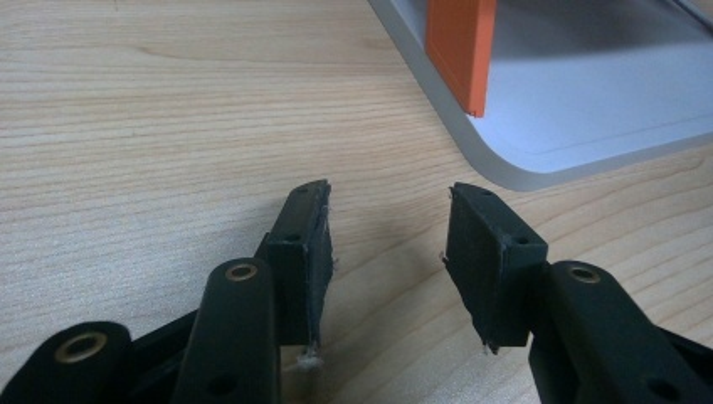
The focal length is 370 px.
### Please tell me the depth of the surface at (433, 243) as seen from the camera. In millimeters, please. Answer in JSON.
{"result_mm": 119}

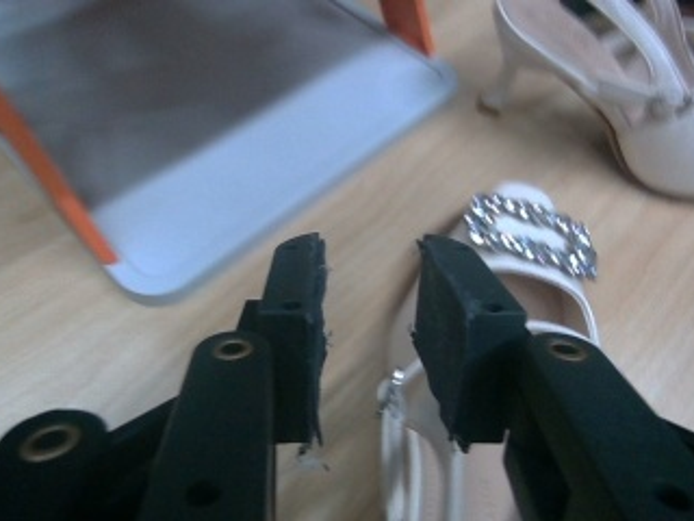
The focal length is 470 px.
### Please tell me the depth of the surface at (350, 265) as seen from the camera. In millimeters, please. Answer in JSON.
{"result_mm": 236}

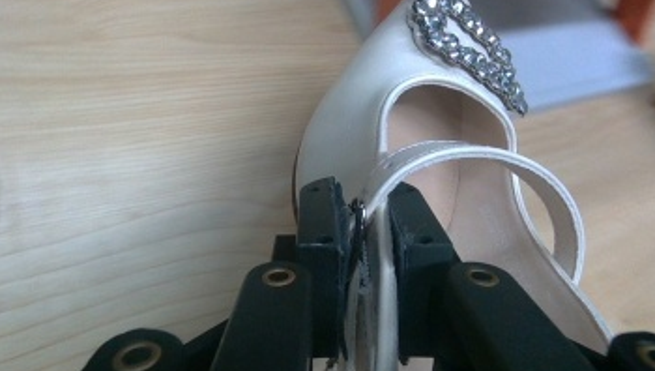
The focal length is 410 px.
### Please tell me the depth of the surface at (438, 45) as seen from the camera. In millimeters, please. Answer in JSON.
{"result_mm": 163}

